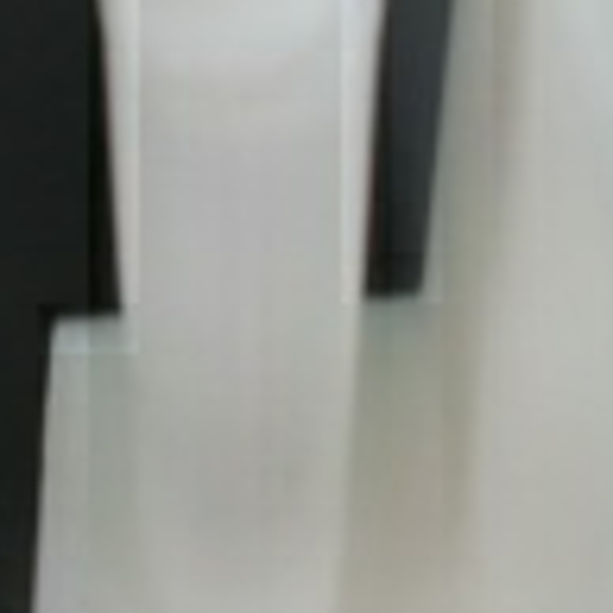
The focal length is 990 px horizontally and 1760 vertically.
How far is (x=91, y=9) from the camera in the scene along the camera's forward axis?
0.17 m

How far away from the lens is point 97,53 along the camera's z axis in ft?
0.57

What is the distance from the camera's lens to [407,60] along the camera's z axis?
166mm

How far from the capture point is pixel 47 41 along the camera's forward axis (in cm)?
17.2

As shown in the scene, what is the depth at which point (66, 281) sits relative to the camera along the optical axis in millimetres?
174

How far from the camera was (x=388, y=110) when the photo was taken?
16.2cm

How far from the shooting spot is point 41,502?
0.17m

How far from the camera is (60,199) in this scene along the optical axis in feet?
0.57

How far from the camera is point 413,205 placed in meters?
0.15

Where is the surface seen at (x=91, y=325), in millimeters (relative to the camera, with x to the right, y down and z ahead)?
(-37, 2, 172)
